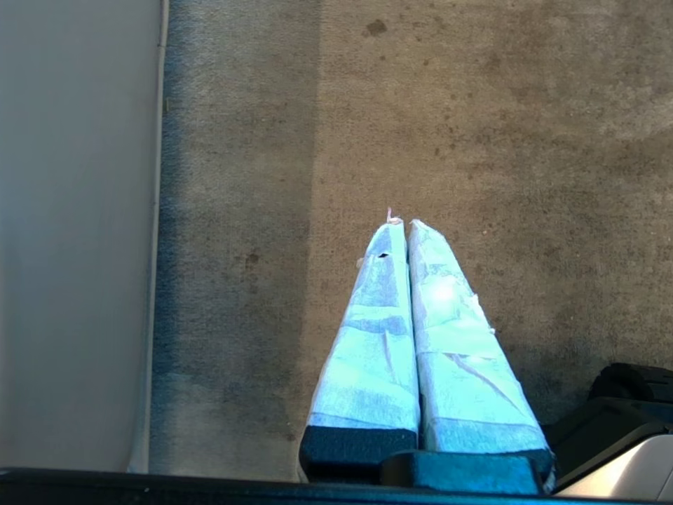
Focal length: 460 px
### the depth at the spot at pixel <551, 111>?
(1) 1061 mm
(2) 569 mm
2

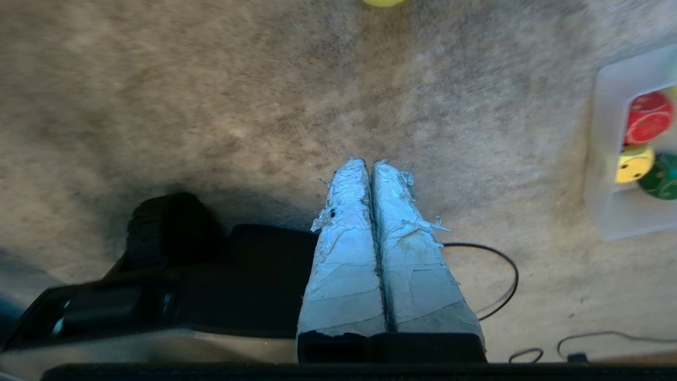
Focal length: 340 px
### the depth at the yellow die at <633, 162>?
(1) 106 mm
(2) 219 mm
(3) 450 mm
3

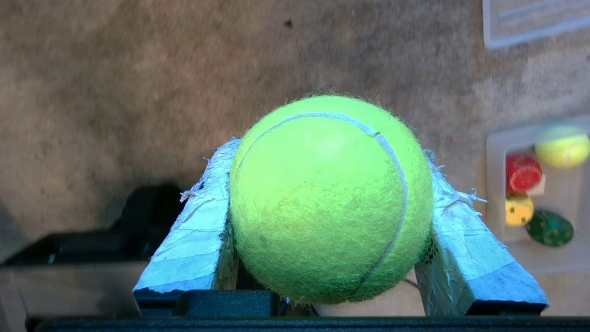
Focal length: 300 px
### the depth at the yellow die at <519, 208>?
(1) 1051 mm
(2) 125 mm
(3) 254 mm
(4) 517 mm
4

